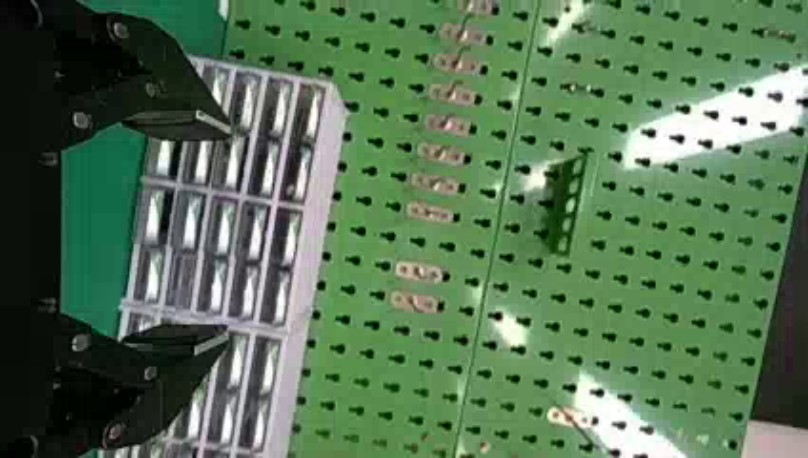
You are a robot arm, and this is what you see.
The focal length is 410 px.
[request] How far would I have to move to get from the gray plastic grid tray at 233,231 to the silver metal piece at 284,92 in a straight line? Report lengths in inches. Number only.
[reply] 7.4
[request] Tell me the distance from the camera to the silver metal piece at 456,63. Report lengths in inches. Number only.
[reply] 26.4
